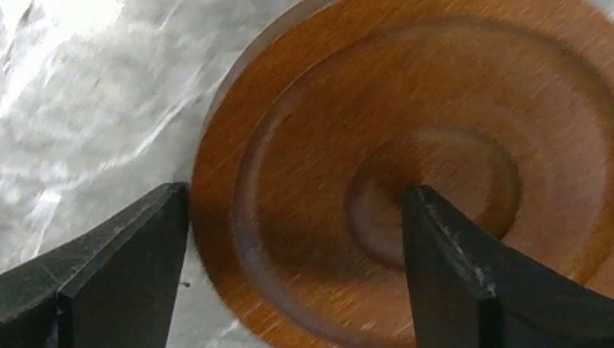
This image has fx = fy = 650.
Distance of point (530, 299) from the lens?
3.2 in
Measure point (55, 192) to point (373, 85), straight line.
3.1 in
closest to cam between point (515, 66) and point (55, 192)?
point (515, 66)
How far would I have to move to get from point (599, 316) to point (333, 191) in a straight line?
3.1 in
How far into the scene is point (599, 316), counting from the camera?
2.8 in
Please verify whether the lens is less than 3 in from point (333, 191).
no
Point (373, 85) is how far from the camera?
5.3 in
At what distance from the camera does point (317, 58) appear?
5.1 in
